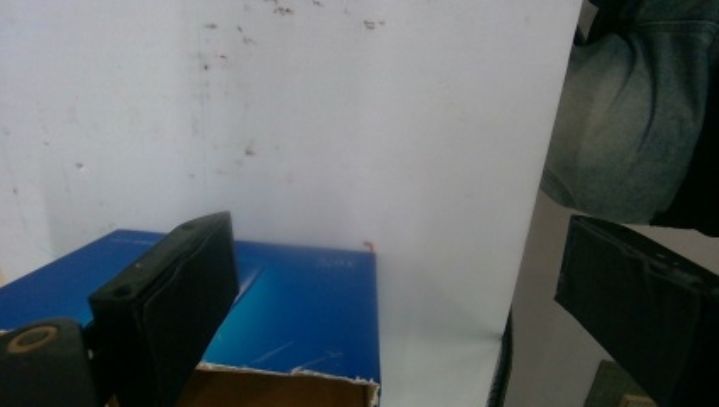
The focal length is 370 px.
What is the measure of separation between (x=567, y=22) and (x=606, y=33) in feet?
0.792

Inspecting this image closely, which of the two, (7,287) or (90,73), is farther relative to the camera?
(90,73)

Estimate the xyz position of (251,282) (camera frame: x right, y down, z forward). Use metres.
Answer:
(-0.081, 0.059, 0.277)

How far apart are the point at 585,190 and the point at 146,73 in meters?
0.478

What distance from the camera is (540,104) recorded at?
12.01 inches

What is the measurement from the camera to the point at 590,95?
0.397m

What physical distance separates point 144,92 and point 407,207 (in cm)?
24.5

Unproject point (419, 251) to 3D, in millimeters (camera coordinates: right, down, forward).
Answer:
(56, 45, 346)

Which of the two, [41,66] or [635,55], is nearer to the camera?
[41,66]

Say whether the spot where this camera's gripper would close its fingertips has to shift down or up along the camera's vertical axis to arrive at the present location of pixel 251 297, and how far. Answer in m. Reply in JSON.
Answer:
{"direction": "down", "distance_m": 0.058}

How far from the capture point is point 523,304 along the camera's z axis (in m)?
1.114

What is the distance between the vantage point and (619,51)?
1.366ft

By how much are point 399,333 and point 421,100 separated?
0.745 feet

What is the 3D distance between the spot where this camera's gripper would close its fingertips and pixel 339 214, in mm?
224

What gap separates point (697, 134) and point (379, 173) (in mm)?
341

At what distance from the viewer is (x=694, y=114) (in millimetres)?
376

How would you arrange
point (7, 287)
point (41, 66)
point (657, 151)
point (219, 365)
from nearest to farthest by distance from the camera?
point (219, 365) → point (7, 287) → point (41, 66) → point (657, 151)

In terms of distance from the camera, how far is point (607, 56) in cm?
41.6

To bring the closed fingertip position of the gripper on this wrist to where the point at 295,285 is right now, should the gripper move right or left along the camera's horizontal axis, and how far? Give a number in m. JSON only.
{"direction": "left", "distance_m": 0.058}

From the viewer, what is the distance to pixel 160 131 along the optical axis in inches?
12.45

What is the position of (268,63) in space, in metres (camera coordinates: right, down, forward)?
(-0.074, -0.114, 0.298)

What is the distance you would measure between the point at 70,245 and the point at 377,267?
0.295 metres

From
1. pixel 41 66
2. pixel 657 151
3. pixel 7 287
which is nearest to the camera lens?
pixel 7 287

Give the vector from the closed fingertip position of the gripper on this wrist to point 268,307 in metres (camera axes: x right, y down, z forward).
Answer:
(-0.071, 0.062, 0.134)

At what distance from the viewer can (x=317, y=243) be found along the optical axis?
0.345m

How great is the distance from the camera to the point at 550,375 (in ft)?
3.881

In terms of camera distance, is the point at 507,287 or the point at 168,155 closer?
the point at 168,155
